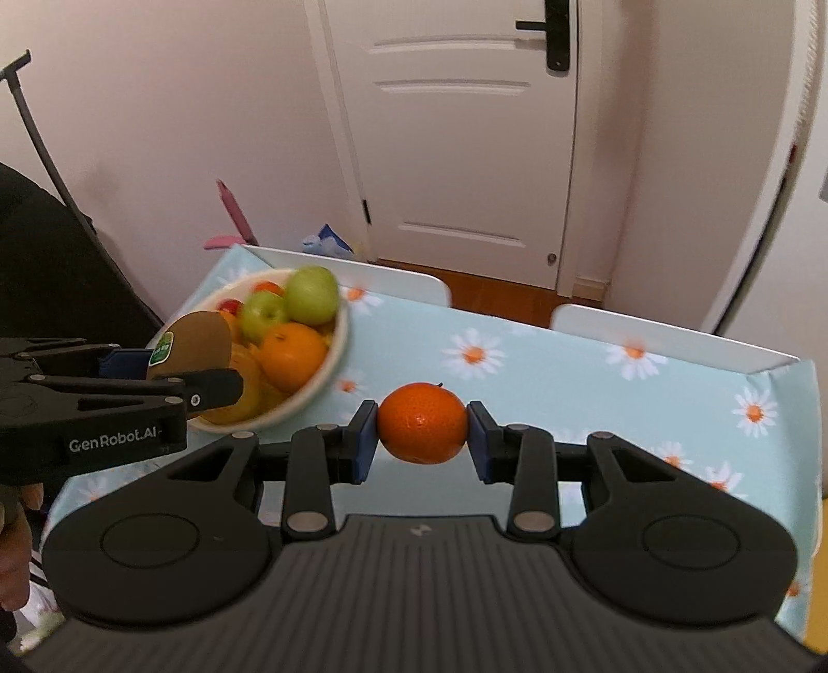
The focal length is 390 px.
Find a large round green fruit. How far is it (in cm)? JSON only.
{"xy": [311, 290], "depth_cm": 32.5}
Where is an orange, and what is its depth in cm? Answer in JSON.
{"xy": [420, 421], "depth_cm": 12.4}
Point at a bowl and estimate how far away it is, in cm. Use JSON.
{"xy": [335, 349], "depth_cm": 32.6}
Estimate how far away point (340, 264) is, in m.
0.408
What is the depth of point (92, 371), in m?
0.146
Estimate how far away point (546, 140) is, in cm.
102.8
